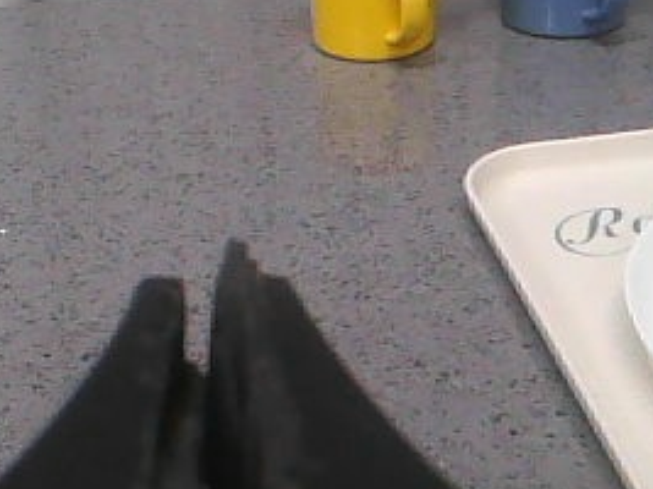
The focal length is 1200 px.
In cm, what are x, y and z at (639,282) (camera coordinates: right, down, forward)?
(10.4, 1.2, 41.9)

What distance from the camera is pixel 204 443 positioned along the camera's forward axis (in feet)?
0.36

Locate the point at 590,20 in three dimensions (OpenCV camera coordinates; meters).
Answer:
(0.140, -0.119, 0.642)

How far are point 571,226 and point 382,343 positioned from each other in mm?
105

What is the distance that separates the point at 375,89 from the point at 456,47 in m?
0.07

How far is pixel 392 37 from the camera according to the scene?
24.51 inches

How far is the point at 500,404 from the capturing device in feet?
1.29

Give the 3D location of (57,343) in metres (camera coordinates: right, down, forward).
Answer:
(-0.096, 0.035, 0.428)

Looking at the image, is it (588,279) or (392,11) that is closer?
(588,279)

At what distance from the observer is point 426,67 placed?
626mm

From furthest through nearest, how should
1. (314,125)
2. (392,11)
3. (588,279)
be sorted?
(392,11) → (314,125) → (588,279)

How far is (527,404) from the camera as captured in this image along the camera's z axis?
394 millimetres

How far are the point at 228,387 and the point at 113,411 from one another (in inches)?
0.68

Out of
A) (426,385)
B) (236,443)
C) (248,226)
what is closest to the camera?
(236,443)

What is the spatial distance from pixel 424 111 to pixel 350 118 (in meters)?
0.04

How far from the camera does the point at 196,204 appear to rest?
1.670 feet

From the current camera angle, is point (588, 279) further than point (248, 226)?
No

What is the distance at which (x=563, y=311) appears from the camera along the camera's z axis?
43.4 centimetres

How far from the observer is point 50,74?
638 millimetres

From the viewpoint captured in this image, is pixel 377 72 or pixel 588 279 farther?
pixel 377 72

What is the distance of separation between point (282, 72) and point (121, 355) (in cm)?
53.3

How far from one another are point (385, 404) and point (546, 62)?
0.935 ft

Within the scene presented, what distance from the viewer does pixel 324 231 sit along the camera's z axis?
1.601 ft
